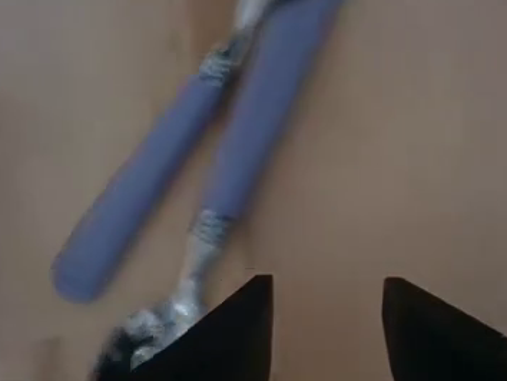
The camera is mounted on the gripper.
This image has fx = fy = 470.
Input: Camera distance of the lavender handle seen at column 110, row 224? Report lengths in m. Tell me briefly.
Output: Approximately 0.148 meters.
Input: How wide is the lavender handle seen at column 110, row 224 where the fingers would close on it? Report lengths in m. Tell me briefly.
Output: 0.016 meters
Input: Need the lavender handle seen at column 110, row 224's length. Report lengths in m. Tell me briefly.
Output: Probably 0.084 meters.
